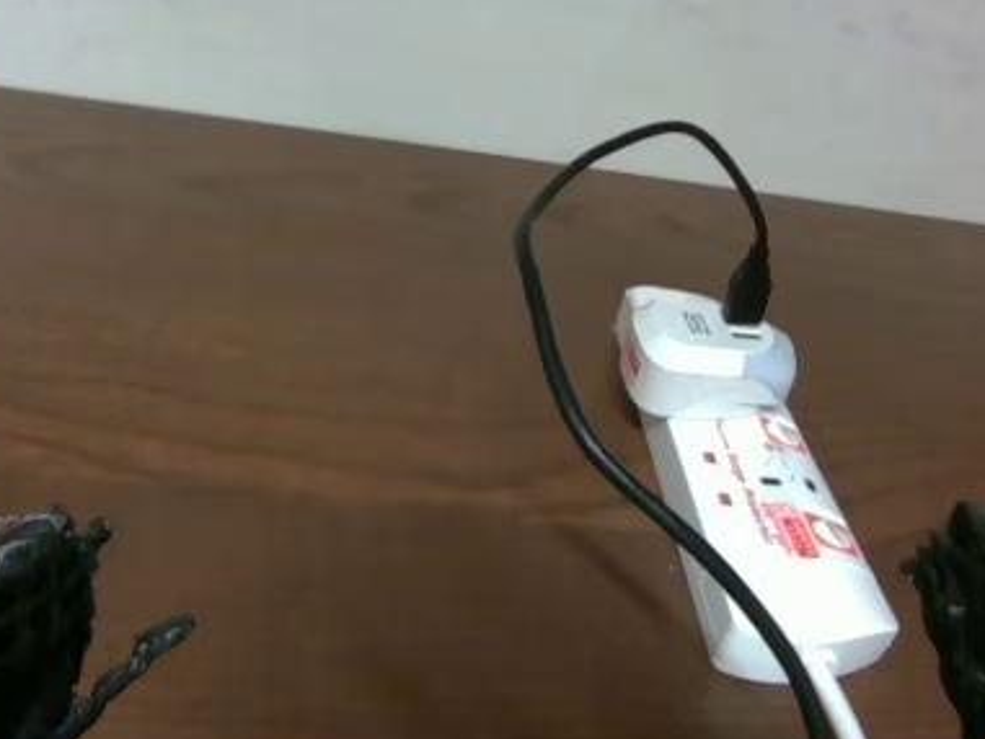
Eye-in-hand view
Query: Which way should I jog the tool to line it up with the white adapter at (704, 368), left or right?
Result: Right
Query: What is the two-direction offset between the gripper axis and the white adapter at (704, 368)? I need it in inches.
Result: Right: 3.3 inches, down: 4.0 inches
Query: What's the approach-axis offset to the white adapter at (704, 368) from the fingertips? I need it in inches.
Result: 8.9 inches
